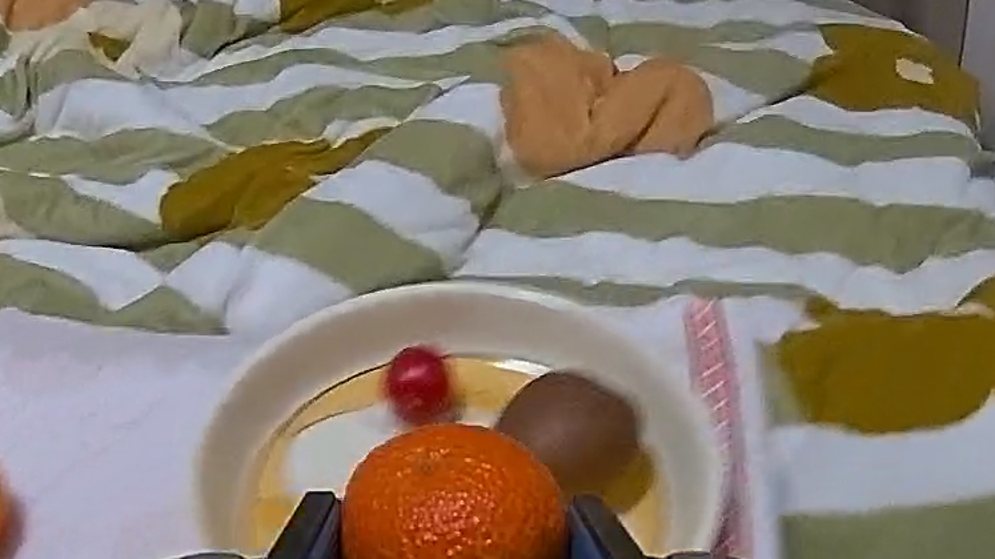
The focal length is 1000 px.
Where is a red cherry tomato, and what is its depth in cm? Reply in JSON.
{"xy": [417, 378], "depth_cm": 40.5}
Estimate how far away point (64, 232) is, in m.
0.858
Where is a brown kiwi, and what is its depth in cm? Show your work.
Position in the image: (566, 426)
Edge pixels: (530, 382), (623, 473)
Apparent size = √((623 - 530)² + (473 - 382)²) = 130 px
Real size ≈ 4.9 cm
Distance from the camera = focal length × real size / apparent size = 1000 × 4.9 / 130 = 37.7 cm
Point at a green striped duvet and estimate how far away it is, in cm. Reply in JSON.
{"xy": [300, 131], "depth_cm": 97.4}
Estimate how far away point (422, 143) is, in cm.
86.3
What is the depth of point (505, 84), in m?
0.934
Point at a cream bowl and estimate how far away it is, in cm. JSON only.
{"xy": [235, 438], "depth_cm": 38.7}
